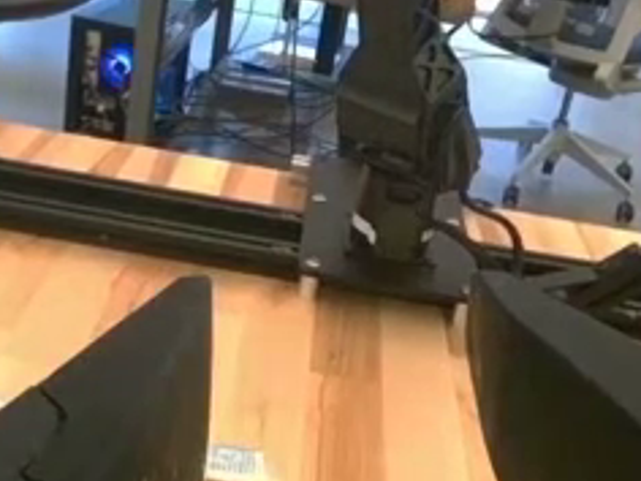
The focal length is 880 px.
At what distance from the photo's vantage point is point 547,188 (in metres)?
3.231

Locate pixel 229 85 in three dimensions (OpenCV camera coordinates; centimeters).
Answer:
(-30.8, -52.0, 290.7)

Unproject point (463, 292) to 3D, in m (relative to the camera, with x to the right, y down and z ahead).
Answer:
(0.095, 0.034, 0.608)

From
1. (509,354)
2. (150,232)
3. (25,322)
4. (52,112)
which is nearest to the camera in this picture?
(509,354)

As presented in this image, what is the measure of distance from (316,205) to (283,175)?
10.6 centimetres

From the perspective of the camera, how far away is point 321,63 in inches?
123.65

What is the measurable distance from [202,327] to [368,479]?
0.389 m

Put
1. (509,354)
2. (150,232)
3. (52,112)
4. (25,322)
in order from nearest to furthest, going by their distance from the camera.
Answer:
(509,354), (25,322), (150,232), (52,112)

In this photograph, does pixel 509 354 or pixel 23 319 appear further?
pixel 23 319

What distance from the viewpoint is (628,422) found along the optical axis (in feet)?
0.237

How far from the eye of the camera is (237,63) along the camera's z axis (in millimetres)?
3104

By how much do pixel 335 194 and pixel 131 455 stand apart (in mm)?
632

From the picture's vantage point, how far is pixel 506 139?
3424mm

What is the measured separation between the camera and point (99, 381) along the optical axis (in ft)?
0.246

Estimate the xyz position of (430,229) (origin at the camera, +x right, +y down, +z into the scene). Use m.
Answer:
(0.076, -0.009, 0.626)

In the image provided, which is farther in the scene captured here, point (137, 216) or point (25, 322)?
point (137, 216)

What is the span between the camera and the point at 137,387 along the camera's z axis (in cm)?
7.4

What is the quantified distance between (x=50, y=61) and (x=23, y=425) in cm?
360.2

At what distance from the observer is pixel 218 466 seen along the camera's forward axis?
0.439m

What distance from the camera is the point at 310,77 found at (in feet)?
10.020

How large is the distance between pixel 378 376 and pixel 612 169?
116.78 inches

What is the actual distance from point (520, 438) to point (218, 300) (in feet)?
1.648
